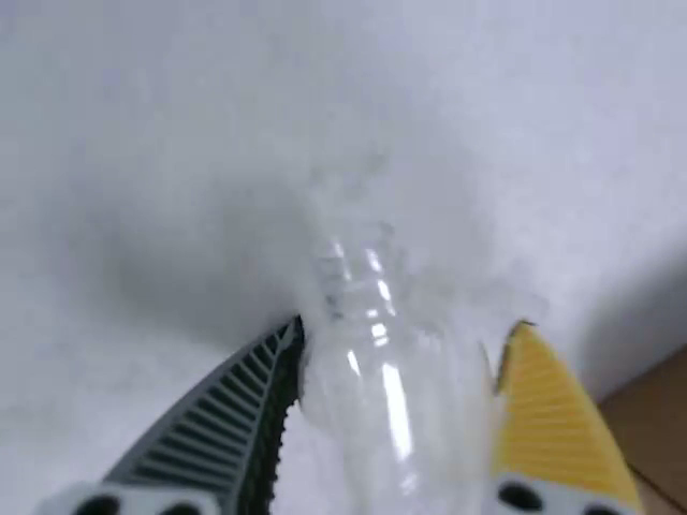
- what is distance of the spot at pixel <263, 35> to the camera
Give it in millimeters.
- 108 mm
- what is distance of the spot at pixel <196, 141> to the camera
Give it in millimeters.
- 109 mm
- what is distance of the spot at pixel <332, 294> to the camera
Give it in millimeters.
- 122 mm
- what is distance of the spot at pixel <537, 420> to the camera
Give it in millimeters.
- 97 mm
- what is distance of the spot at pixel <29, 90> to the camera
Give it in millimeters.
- 99 mm
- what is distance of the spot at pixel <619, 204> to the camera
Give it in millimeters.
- 145 mm
